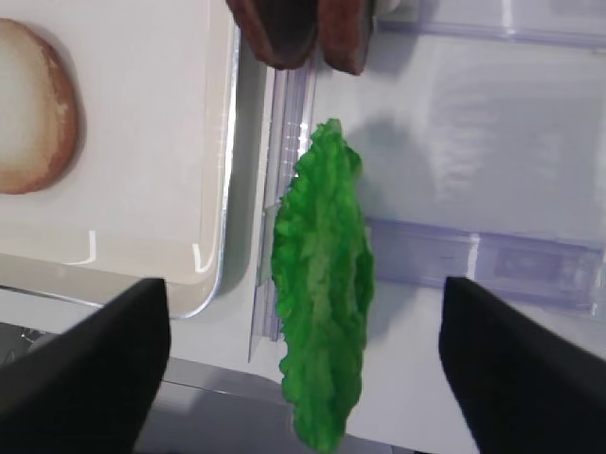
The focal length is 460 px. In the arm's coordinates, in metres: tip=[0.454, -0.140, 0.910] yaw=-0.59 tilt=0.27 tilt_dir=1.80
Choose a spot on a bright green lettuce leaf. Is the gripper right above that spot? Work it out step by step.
Bright green lettuce leaf: pixel (323, 262)
Spot straight below the gripper: (322, 270)
Offset right in the picture: about 0.000 m
Offset up in the picture: about 0.002 m
Picture right, in the arm's axes = (cos(yaw), sin(yaw)) = (cos(-0.59), sin(-0.59)) = (0.831, -0.556)
Picture up, in the arm's axes = (-sin(yaw), cos(yaw)) = (0.556, 0.831)
Move = offset right * picture right + offset up * picture up = 0.000 * (0.831, -0.556) + 0.002 * (0.556, 0.831) = (0.001, 0.002) m
New position = tip + move = (0.454, -0.140) + (0.001, 0.002) = (0.455, -0.138) m
Distance to move = sqrt(0.001^2 + 0.002^2) = 0.002 m
Lined up (within 0.02 m)? 0.002 < 0.02, so yes
